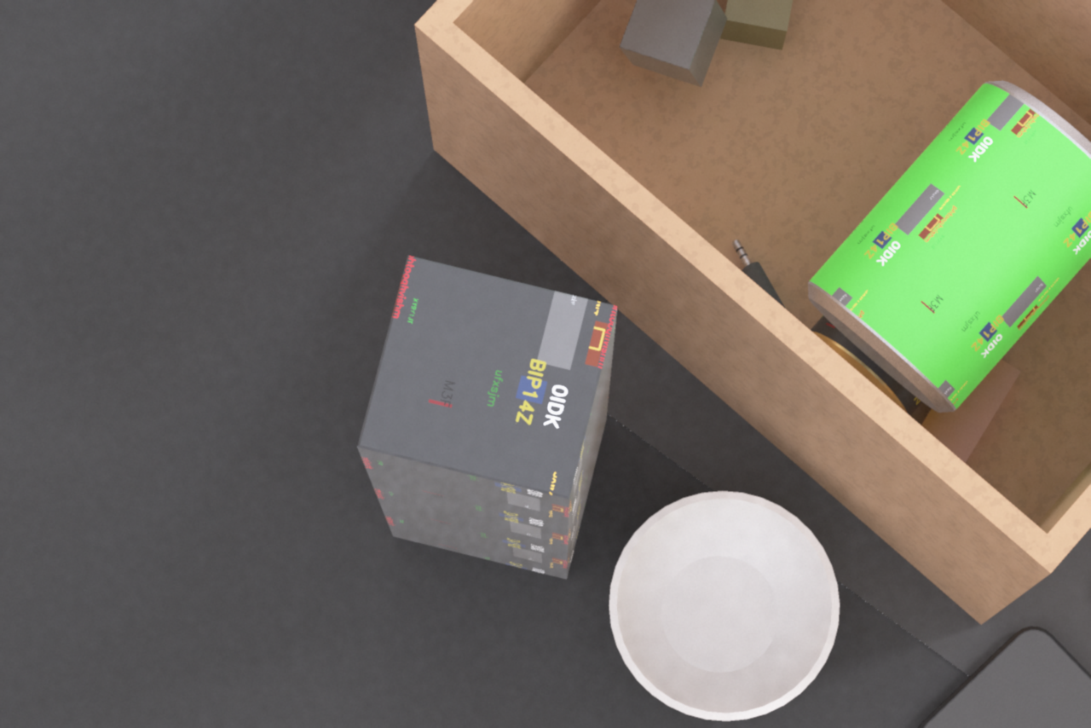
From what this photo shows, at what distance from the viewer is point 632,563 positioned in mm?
1166

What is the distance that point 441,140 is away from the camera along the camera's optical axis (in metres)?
1.197

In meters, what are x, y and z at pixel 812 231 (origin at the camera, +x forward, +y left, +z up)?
(1.214, -0.111, 0.055)

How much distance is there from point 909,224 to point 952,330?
4.3 cm

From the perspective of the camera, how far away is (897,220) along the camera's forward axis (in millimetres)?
1089

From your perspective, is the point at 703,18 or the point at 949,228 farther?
the point at 703,18

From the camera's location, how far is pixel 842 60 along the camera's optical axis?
1229 millimetres

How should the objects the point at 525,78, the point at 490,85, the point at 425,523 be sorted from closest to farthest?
the point at 490,85, the point at 425,523, the point at 525,78

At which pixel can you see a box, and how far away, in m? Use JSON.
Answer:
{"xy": [488, 415], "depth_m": 0.978}

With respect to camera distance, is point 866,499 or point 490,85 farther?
point 866,499

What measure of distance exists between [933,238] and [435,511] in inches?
8.29

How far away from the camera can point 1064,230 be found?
108.1 centimetres

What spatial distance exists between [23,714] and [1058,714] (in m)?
0.417

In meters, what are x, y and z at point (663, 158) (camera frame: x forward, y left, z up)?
(1.221, -0.049, 0.086)

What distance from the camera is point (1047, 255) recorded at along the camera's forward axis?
1082 mm

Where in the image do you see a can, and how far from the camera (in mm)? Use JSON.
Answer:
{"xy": [965, 246], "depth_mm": 1076}

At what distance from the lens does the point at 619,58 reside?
1.229 meters

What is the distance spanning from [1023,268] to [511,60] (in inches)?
9.11

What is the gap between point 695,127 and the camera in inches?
48.16
